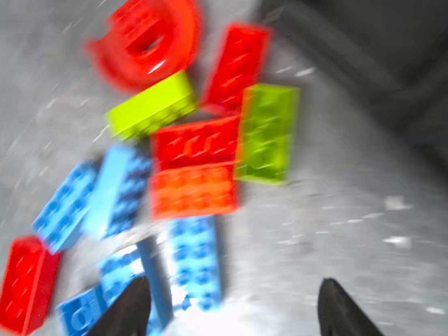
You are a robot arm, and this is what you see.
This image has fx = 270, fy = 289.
- When the blue brick at column 58, row 221 is pulled away from the green brick at column 270, row 102, which side of the blue brick at column 58, row 221 goes last, right or left?
- Right.
- Rotating the image by a half turn, which half holds the blue brick at column 58, row 221, left or right?
- Right.
- Which of the blue brick at column 58, row 221 or the green brick at column 270, row 102 leaves more empty space between itself and the top of the image?
- The blue brick.
